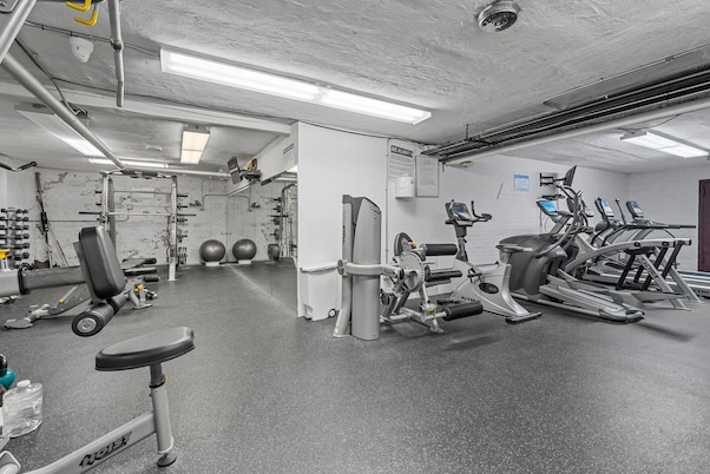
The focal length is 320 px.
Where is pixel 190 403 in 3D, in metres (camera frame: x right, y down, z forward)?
(-1.07, 1.09, 2.11)

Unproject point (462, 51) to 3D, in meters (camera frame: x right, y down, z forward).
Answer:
(0.79, -1.36, 2.28)

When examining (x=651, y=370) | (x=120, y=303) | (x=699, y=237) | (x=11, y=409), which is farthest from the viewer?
(x=699, y=237)

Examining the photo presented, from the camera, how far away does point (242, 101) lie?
10.6 ft

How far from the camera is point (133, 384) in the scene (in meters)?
2.35

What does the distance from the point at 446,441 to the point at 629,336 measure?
279cm

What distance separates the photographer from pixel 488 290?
3.95 m

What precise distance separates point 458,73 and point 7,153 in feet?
25.2

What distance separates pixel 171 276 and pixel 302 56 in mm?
5784

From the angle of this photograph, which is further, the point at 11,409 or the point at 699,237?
the point at 699,237

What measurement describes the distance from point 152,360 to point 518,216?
627 cm

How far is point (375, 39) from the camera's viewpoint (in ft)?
7.02

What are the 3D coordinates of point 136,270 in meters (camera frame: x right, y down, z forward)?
(-3.30, 0.50, 4.86)

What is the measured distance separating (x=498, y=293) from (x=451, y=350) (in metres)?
1.33

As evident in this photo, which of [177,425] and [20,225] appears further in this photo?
[20,225]

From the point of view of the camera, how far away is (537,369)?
253cm

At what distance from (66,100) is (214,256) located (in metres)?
5.71

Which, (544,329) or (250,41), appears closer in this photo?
(250,41)

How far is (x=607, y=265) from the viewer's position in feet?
19.4

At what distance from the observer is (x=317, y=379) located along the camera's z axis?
2405 millimetres

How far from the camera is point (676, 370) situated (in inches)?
97.8

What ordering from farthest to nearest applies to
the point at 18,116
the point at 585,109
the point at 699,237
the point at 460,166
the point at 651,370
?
the point at 699,237
the point at 460,166
the point at 18,116
the point at 585,109
the point at 651,370

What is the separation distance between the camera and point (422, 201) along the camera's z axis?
16.6ft
